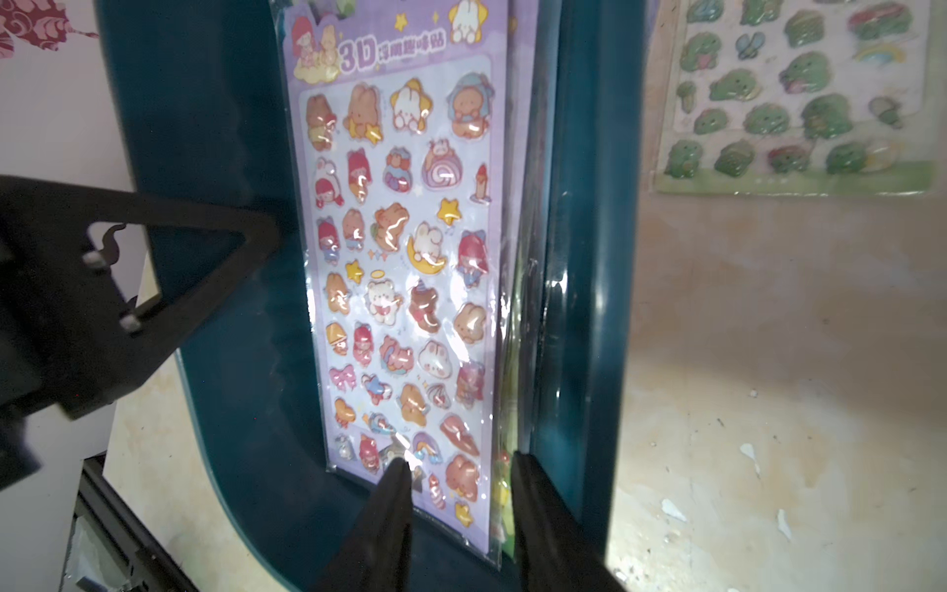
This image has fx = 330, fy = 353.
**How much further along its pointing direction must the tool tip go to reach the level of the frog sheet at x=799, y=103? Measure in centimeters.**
Estimated 11.4cm.

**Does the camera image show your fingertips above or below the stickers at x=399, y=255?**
The fingertips appear below the stickers at x=399, y=255 in the camera image.

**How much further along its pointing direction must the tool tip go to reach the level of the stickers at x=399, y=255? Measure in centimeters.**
Estimated 6.3cm.

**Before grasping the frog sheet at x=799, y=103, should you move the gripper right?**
Yes

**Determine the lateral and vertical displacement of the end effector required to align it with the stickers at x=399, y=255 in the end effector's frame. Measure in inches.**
Move the gripper 1.1in to the left and 1.5in up.

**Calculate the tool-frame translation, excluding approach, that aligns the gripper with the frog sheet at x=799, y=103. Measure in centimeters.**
Go 15.6cm to the right and 9.1cm up.

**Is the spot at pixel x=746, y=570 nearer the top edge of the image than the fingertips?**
No.

